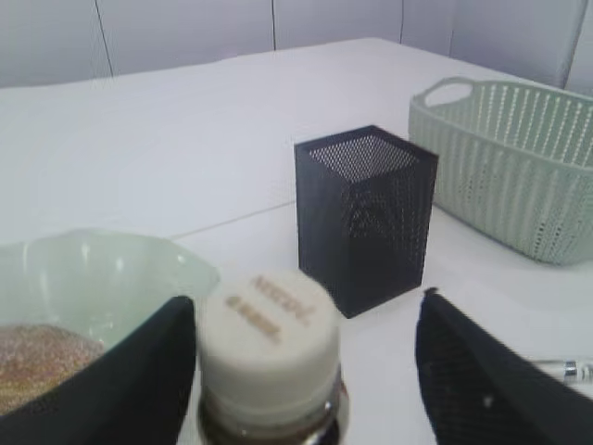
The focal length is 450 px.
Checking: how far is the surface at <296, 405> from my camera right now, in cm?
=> 10 centimeters from the camera.
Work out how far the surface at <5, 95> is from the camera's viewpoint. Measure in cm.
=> Depth: 80 centimeters.
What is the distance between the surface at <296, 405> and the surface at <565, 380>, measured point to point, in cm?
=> The distance is about 25 centimeters.
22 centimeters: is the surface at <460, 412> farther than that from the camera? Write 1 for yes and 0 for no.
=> 0
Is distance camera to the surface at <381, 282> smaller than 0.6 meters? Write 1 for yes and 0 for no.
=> 1
